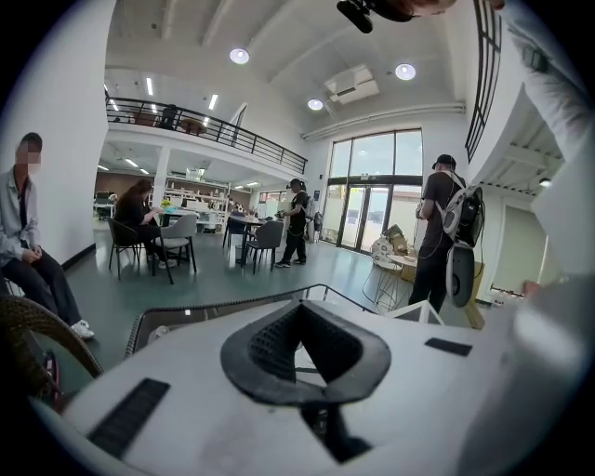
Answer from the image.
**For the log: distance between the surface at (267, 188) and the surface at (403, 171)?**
6.295 metres

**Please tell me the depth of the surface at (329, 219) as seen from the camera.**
5.347 metres

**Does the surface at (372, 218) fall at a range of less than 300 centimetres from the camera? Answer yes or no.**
no

